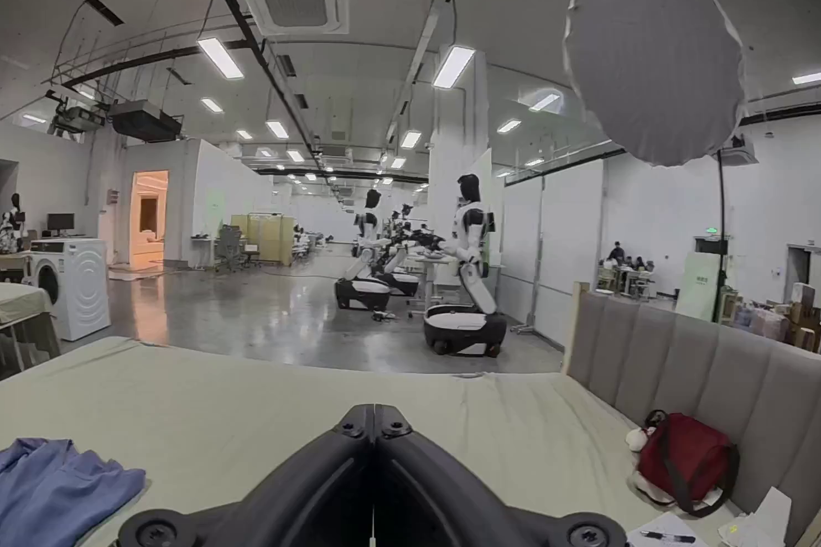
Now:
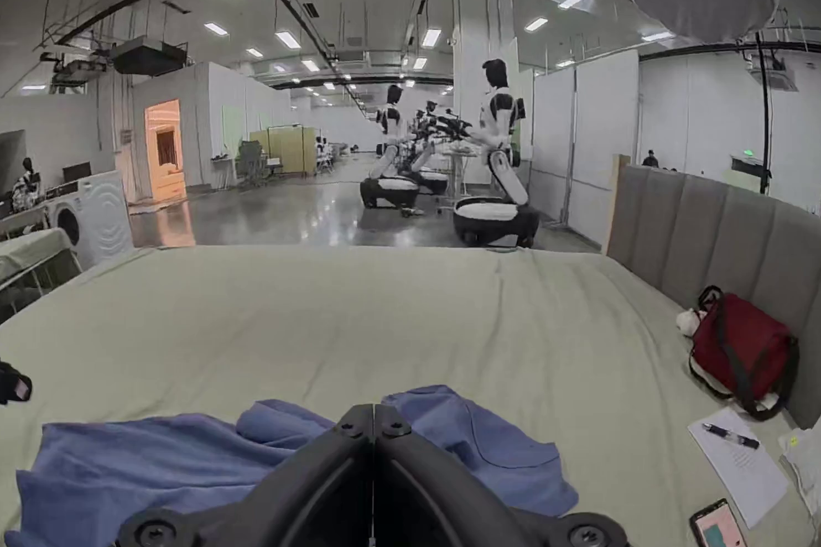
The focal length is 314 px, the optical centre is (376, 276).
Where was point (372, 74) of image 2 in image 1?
[352, 169]
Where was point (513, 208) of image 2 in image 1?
[481, 318]
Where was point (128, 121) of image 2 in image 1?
[116, 181]
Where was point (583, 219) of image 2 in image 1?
[548, 322]
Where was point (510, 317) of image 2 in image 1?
[473, 450]
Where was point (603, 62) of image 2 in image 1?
[570, 171]
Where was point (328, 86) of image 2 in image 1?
[310, 176]
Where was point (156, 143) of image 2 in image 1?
[139, 208]
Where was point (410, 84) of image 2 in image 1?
[387, 181]
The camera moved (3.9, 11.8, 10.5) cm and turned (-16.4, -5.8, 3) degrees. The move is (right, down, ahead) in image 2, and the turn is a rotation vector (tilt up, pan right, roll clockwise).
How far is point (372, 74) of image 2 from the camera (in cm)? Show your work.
Match in image 1: (352, 169)
Lens distortion: too large to triangulate
Estimated depth ≈ 706.3 cm
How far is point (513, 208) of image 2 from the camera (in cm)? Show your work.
Match in image 1: (481, 318)
Lens distortion: too large to triangulate
Estimated depth ≈ 231.9 cm
